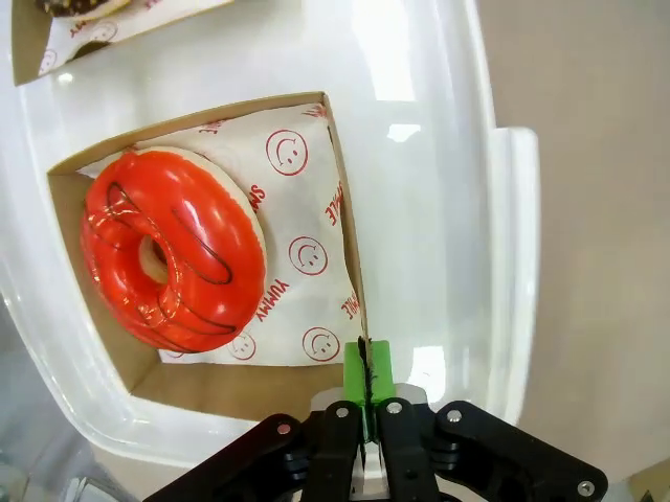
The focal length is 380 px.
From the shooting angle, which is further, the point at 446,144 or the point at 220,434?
the point at 220,434

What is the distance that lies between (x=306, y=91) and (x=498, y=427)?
13.6 centimetres

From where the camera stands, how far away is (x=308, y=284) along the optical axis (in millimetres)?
172

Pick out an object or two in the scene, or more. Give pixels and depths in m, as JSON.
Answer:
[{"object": "brown cardboard box", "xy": [225, 391], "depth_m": 0.183}, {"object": "red donut", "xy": [172, 252], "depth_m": 0.138}]

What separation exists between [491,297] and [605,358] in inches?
4.52

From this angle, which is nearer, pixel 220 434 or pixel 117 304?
pixel 117 304

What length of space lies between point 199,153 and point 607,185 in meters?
0.193

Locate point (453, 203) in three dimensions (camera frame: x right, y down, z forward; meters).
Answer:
(0.050, -0.022, 0.152)

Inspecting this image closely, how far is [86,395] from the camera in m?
0.225

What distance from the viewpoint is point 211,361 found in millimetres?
198

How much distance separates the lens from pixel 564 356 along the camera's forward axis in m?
0.187

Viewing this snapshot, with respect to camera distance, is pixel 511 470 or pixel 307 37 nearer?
pixel 511 470

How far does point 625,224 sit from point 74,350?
0.346m

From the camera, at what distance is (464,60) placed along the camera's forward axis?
5.02 inches

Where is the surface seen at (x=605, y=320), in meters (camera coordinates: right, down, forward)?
(0.157, 0.037, 0.177)

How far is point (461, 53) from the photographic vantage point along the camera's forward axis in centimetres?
12.7

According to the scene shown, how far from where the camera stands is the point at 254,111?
144mm

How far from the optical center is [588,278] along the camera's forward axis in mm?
169
